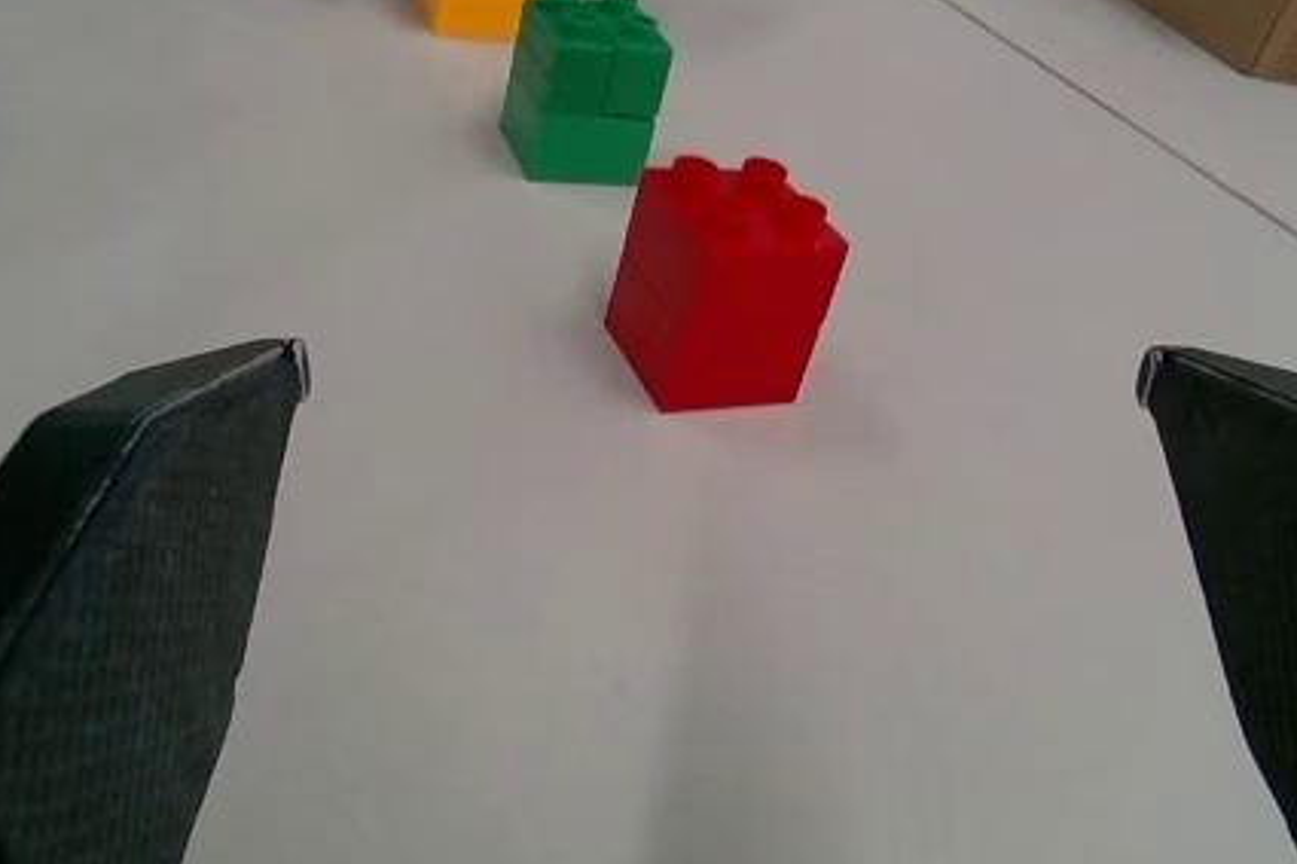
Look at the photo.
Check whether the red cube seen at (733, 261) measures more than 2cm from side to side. Yes.
